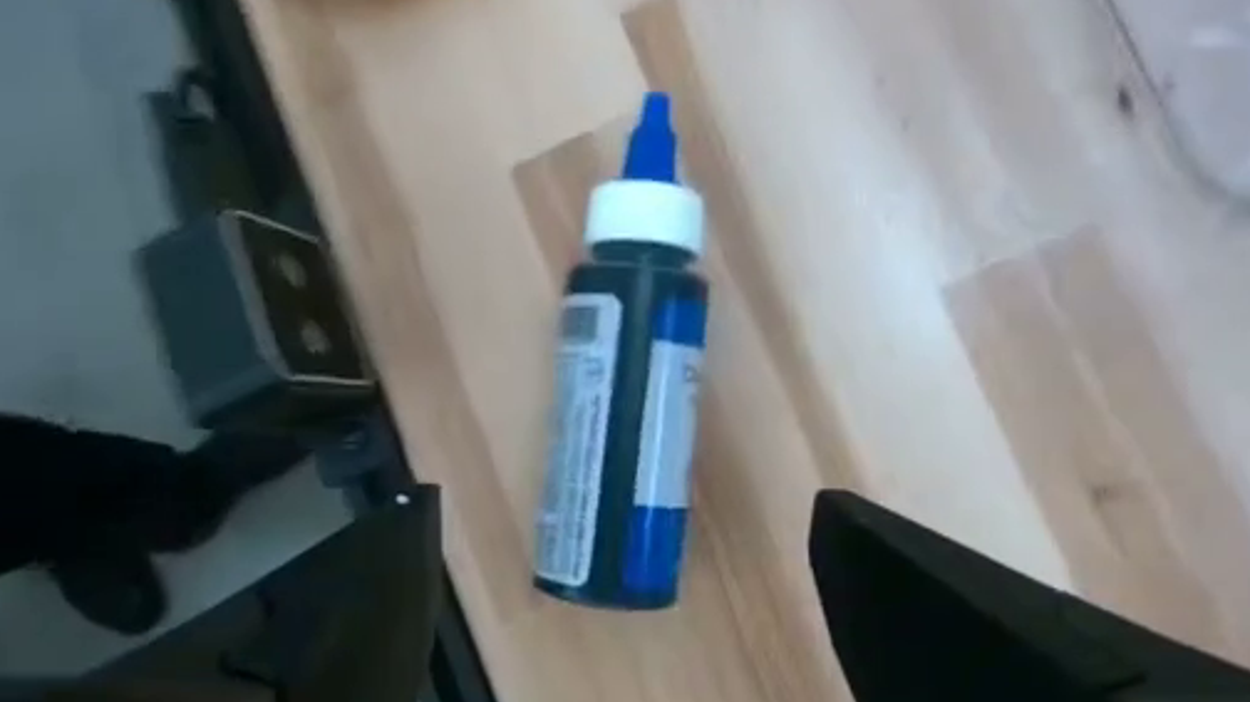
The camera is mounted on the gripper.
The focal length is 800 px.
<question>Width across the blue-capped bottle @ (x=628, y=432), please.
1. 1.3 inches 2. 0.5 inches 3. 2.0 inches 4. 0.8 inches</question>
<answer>1</answer>
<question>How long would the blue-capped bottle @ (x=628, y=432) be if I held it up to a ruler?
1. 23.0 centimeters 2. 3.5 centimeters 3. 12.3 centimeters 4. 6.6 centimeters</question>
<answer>3</answer>
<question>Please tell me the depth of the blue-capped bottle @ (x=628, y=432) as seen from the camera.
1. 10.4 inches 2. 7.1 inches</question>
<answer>2</answer>
